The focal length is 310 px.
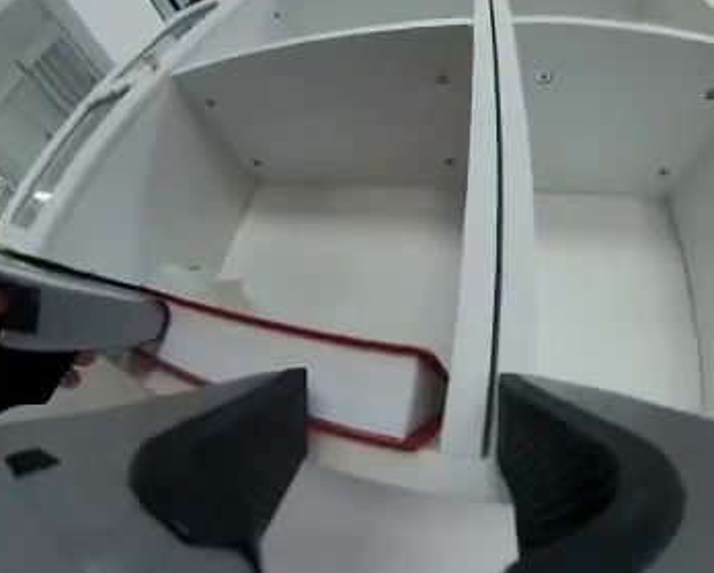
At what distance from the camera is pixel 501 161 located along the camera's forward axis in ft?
0.459

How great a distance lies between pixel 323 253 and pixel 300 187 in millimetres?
139

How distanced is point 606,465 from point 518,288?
82 millimetres

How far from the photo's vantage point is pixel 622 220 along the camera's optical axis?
12.55 inches

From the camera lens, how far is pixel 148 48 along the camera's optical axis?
18.13 inches

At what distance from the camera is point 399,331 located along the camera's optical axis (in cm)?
37.6

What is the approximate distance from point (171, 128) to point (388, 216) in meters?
0.327

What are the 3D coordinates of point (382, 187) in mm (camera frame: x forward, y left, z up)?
(451, -37, 148)

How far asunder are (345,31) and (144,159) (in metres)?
0.289

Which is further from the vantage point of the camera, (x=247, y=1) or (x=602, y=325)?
(x=247, y=1)

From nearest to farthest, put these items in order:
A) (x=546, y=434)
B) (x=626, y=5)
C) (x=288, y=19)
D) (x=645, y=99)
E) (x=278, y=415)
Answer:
(x=546, y=434) → (x=278, y=415) → (x=645, y=99) → (x=626, y=5) → (x=288, y=19)

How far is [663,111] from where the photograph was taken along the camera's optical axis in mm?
190

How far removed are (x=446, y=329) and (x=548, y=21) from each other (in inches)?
13.08

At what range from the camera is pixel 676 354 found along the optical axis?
25.8cm

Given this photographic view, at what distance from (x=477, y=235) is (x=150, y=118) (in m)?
0.416

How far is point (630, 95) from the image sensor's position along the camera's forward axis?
0.192 metres

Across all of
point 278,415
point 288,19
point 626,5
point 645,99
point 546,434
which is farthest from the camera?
point 288,19

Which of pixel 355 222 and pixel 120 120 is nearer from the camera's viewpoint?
pixel 120 120

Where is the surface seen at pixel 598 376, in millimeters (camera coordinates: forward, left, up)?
(289, -261, -114)

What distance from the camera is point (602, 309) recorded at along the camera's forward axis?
1.005ft

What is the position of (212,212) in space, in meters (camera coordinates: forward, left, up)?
(0.460, 0.228, 0.107)

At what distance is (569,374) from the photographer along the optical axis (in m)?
0.301

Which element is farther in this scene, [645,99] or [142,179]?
[142,179]
